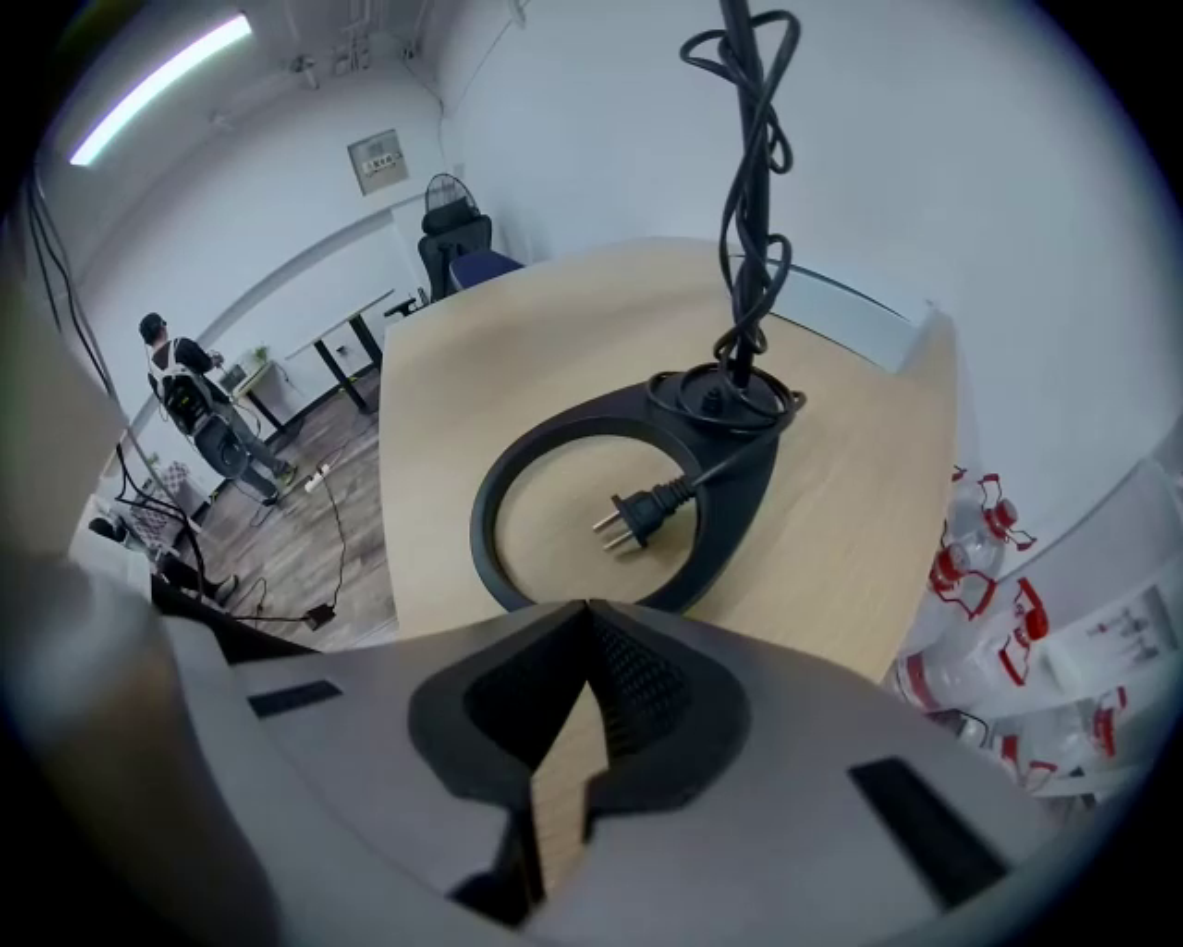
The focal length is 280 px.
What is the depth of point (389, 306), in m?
2.252
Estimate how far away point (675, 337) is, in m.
0.276
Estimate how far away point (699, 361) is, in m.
0.240
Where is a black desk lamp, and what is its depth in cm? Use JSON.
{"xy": [716, 415], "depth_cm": 15.8}
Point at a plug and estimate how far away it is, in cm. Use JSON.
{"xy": [638, 518], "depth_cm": 13.1}
